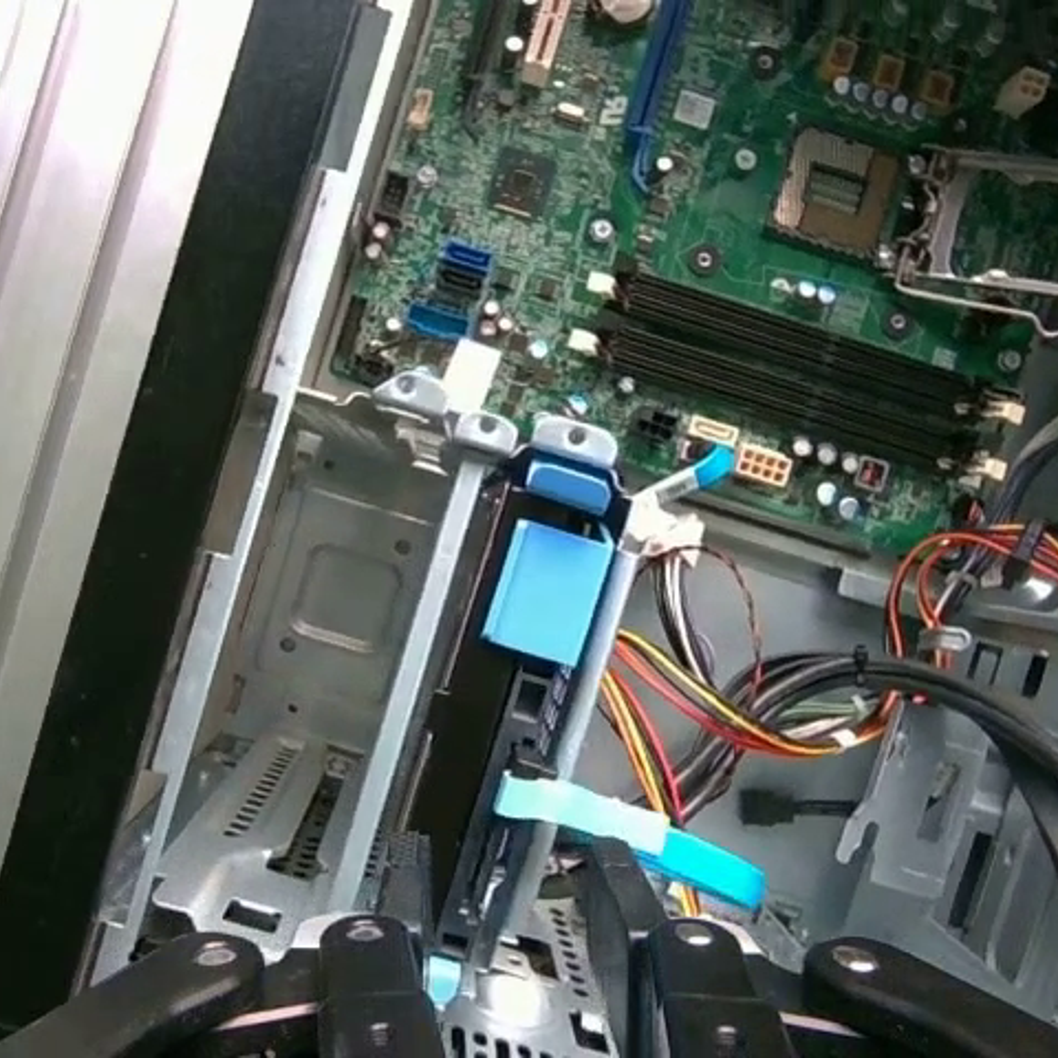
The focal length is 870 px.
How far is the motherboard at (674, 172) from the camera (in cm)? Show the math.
True size ≈ 23.1 cm
Opposite edges: (410, 88), (1046, 291)
Size in pixels = √((1046 - 410)² + (291 - 88)²) = 668 px
Depth = focal length · true size / size in pixels = 870 · 23.1 / 668 = 30.1 cm
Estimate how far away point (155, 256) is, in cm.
33.2
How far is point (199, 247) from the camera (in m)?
0.16
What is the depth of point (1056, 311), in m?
0.30
